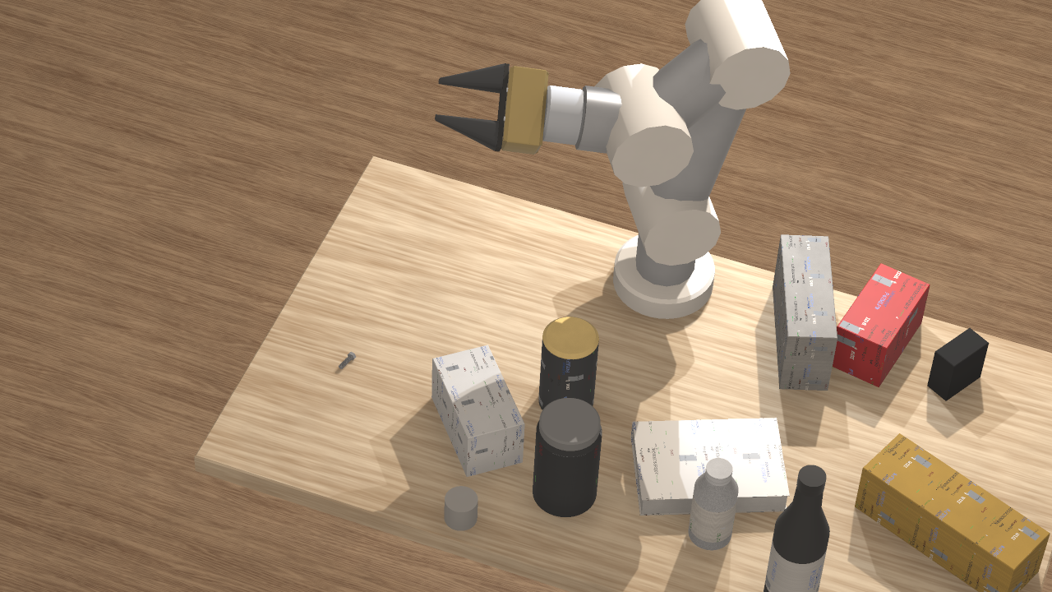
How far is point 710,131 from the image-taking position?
120.02 inches

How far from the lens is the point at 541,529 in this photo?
3.014 metres

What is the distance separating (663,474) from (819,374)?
0.250 metres

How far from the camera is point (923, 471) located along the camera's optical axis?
9.836 ft

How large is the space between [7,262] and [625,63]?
43.92 inches

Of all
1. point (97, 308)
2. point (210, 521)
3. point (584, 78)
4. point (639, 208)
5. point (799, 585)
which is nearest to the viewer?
point (799, 585)

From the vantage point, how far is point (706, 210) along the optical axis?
3.126m

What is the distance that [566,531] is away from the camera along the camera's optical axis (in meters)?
3.014

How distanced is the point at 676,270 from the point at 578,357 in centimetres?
24.0

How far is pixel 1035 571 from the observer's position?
298.4 cm

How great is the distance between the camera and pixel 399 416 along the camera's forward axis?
3.120m

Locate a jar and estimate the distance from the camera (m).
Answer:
(567, 457), 2.939 m

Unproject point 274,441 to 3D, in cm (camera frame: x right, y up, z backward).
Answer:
(-29.7, -17.1, -308.8)

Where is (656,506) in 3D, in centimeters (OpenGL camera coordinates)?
(15.0, -24.3, -302.5)

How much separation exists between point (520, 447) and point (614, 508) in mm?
130

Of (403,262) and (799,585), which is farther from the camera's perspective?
(403,262)

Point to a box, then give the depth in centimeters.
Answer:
(477,410), 303.6 centimeters

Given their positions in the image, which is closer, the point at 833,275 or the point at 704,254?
the point at 704,254

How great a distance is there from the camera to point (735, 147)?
4400mm
